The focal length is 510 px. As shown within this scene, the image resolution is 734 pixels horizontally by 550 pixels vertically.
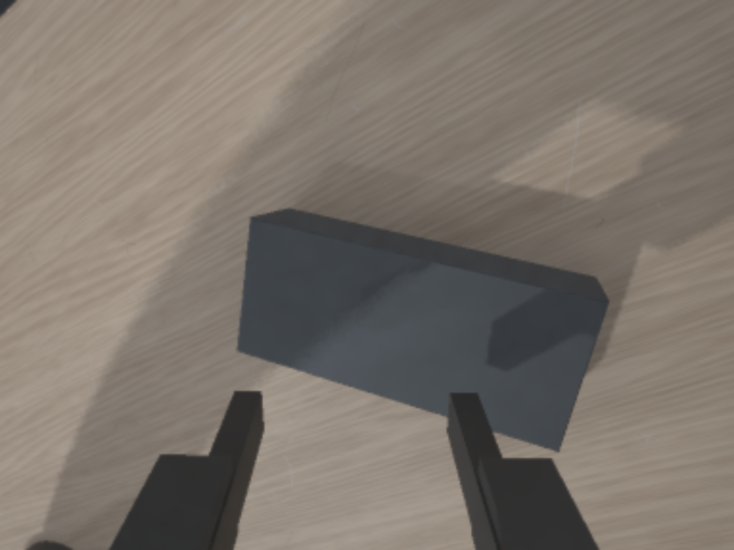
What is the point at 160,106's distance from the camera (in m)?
0.262

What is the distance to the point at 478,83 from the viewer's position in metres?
0.216

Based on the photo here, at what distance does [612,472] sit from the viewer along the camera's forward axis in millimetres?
236

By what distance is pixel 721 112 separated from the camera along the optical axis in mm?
195

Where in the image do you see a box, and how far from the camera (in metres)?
[420, 320], 0.204 metres

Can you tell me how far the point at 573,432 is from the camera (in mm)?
237

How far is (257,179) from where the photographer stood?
0.836 feet

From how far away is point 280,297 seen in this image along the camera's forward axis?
0.221 metres

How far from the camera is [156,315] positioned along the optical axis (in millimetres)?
293
